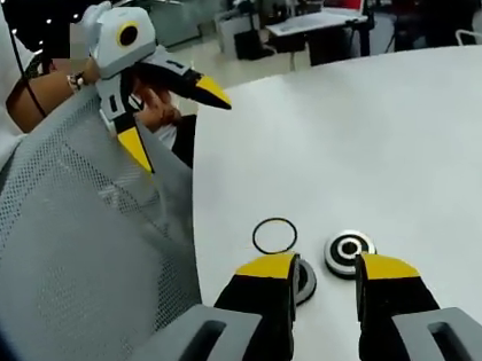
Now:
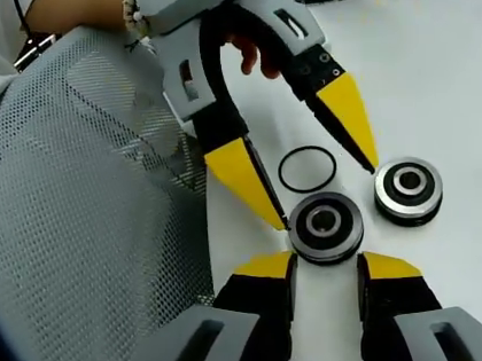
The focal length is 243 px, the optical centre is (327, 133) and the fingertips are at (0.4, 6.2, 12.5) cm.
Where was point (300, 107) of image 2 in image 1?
[268, 181]
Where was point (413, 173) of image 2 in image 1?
[353, 243]
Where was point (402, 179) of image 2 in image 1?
[344, 247]
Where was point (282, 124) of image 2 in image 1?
[254, 196]
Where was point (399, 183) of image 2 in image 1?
[341, 250]
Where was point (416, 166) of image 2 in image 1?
[356, 237]
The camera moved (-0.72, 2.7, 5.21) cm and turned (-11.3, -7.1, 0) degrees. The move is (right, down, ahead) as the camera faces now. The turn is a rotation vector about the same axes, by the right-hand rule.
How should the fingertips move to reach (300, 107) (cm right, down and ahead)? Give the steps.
Match in image 1: (268, 181)
Lens distortion: too large to triangulate
Estimated depth ≈ 23.3 cm
Right of the camera = (x - centre x) × depth / focal length = (300 - 327) × 23.3 / 243 = -2.6 cm
Down from the camera = (y - centre y) × depth / focal length = (107 - 133) × 23.3 / 243 = -2.5 cm
From the fingertips = (right, down, depth) - fingertips = (-2.6, -2.5, 23.3) - (0.4, 6.2, 12.5) = (-3.0, -8.7, 10.8) cm
Between the fingers? no
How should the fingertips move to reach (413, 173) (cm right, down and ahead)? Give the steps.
Match in image 1: (353, 243)
Lens distortion: small
Without the rotation = (353, 243) rotated by (11.3, 7.1, 0) degrees = (381, 191)
Disparity in x = 381 - 413 = -32 px
Pixels from centre = 381 - 327 = 54 px
Depth = (focal length × move right - pixels from centre × move ahead) / disparity = (243 × (-0.72) - 54 × 5.21) / (-32) = (-174.96 - 281.34) / (-32) = -456.3 / (-32) = 14.3 cm
Right of the camera ≈ 5.3 cm
Down from the camera ≈ 2.5 cm
From the fingertips = (right, down, depth) - fingertips = (5.3, 2.5, 14.3) - (0.4, 6.2, 12.5) = (4.9, -3.7, 1.8) cm
Between the fingers? no
